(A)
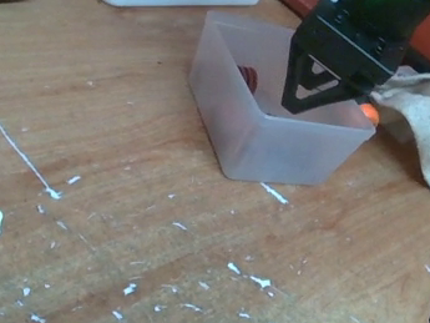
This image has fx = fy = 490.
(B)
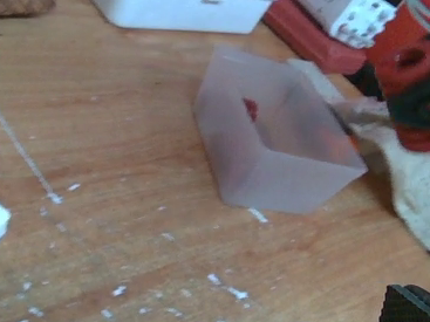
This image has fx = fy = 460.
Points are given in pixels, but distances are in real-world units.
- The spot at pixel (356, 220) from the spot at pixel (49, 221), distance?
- It's about 30.2cm.
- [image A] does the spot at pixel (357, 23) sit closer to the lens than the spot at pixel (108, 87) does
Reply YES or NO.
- YES
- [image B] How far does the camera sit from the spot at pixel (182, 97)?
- Looks like 47.4cm.
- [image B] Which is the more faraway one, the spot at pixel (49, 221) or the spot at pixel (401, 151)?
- The spot at pixel (401, 151) is further.
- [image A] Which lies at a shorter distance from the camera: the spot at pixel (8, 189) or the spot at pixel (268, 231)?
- The spot at pixel (8, 189) sits closer.
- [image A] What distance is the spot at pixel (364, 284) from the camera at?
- About 35.8cm.
